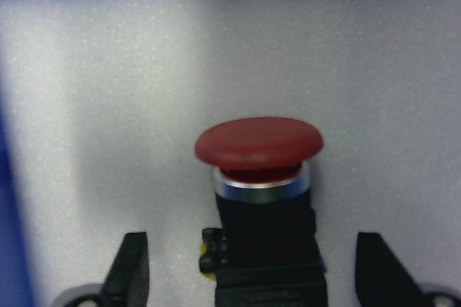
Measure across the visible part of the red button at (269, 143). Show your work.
Real size ~ 3.8 cm
Edges: (195, 150), (323, 139)
Size in the image = sqrt((323 - 195)**2 + (150 - 139)**2) = 128 px
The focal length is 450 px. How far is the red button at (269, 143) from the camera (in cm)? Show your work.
Depth = focal length * real size / size in the image = 450 * 3.8 / 128 = 13.4 cm
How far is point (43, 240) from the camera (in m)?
0.162
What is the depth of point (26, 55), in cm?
15.4
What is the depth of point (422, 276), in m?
0.160
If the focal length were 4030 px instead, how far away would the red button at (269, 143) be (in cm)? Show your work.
Depth = focal length * real size / size in the image = 4030 * 3.8 / 128 = 119.6 cm
